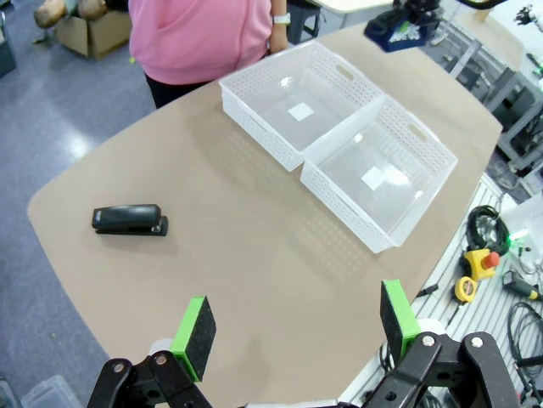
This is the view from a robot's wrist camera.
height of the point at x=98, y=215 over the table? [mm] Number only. 39
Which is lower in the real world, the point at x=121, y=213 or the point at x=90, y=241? point at x=90, y=241
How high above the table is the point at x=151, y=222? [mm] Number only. 49
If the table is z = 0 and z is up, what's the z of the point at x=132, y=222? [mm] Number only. 47
